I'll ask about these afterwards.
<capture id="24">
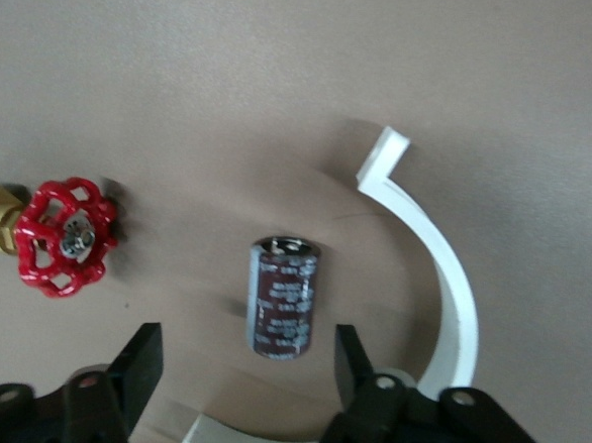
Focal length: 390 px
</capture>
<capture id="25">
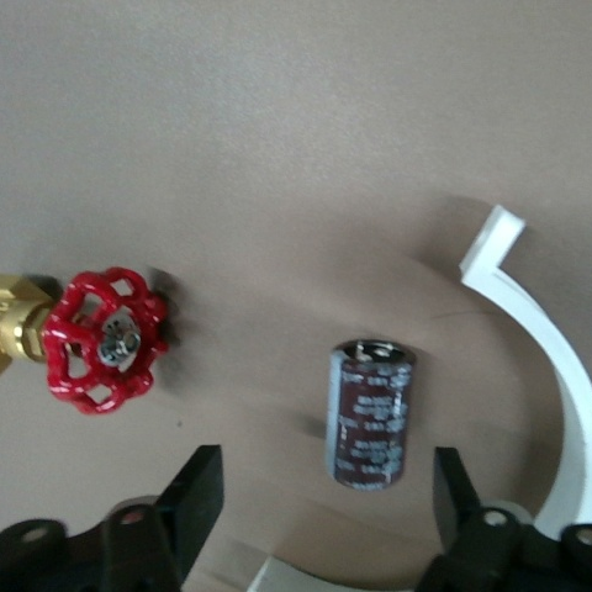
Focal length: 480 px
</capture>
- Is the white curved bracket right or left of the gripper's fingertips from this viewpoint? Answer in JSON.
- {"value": "right"}
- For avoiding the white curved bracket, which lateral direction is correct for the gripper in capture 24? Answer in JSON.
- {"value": "left"}
